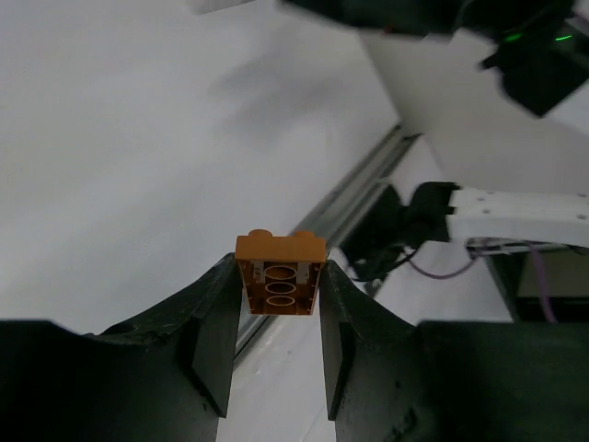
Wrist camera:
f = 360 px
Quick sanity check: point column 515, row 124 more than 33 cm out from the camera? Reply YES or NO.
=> YES
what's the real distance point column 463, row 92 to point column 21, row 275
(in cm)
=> roughly 75 cm
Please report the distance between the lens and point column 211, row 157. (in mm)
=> roughly 446 mm
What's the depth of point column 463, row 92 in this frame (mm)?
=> roughly 698 mm
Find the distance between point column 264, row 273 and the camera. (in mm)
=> roughly 140 mm
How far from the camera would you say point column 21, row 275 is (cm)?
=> roughly 31 cm
